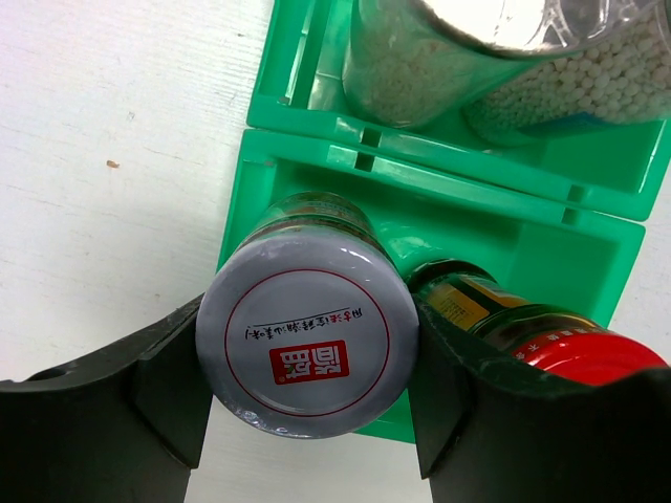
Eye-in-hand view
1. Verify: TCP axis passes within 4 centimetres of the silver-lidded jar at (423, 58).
nope
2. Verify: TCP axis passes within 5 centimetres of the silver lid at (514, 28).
nope
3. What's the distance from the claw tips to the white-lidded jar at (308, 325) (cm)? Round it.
The fingertips are 4 centimetres from the white-lidded jar at (308, 325).
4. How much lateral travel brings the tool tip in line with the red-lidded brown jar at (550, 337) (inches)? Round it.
From here, 3 inches to the right.
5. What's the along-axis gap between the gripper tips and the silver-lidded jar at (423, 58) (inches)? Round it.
Approx. 1 inch.
